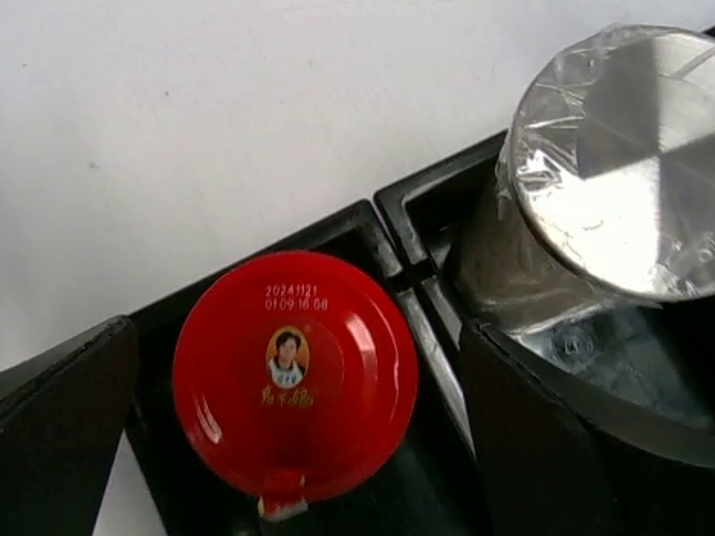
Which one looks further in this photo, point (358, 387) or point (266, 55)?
point (266, 55)

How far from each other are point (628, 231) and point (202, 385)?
11.2 cm

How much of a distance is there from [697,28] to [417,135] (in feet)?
0.504

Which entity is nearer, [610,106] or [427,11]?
[610,106]

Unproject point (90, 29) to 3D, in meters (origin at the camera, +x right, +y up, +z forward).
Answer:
(-0.152, 0.136, 0.331)

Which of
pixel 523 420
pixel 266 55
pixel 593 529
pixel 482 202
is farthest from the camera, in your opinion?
pixel 266 55

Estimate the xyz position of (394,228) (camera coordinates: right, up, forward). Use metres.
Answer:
(0.014, 0.015, 0.223)

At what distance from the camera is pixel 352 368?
15.6 cm

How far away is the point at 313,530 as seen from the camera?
278mm

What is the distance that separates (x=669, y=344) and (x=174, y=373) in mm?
233

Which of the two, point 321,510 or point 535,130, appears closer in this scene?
point 535,130

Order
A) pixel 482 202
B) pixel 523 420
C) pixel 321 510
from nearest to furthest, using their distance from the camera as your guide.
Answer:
pixel 523 420
pixel 482 202
pixel 321 510

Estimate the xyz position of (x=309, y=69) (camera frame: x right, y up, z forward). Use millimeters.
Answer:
(-26, 107, 321)

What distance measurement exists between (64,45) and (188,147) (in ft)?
0.328

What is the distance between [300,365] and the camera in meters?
0.156

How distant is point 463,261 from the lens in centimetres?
25.3

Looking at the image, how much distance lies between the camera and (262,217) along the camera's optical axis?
308 mm

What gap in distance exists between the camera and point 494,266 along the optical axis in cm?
21.1

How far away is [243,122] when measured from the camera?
31.7 cm

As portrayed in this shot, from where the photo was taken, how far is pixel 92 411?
0.118 meters

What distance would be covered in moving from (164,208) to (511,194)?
0.696 feet

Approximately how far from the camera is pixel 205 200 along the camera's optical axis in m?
0.311

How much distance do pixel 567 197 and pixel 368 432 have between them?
76mm
